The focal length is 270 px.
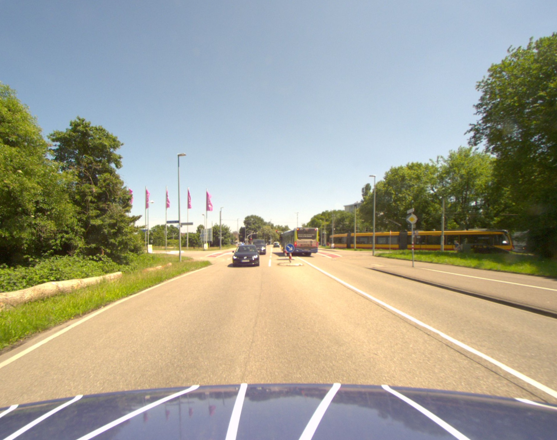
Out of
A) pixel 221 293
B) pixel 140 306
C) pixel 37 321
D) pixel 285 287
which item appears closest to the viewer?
pixel 37 321

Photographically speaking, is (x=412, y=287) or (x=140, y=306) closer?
(x=140, y=306)

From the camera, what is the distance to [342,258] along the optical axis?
88.9ft

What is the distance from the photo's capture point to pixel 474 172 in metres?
53.4

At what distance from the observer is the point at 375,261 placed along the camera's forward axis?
22.6 metres

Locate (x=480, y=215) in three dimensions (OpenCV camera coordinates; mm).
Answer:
(33478, -371, 51617)

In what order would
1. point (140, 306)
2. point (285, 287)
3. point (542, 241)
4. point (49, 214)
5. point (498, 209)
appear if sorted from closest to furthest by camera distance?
1. point (140, 306)
2. point (285, 287)
3. point (49, 214)
4. point (542, 241)
5. point (498, 209)

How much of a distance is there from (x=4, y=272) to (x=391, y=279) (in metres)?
15.6

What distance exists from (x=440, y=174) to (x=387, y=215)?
13421 millimetres

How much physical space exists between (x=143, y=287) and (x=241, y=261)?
853 centimetres

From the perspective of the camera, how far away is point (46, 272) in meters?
8.80

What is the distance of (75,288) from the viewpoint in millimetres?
7902

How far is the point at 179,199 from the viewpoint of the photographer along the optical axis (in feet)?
65.9

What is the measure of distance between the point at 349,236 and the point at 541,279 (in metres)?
46.8

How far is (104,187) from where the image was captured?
15197 mm

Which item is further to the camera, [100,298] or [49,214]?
[49,214]

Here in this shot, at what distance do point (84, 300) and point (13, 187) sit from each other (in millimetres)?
5428

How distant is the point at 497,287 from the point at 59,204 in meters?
17.7

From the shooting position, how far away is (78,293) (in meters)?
7.79

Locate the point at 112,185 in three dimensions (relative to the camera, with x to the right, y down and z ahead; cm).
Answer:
(-1025, -210, 1600)

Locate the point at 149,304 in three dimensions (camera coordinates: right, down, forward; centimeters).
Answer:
(-361, 236, 705)

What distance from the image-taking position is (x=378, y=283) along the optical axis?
37.9ft

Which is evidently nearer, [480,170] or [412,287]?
[412,287]
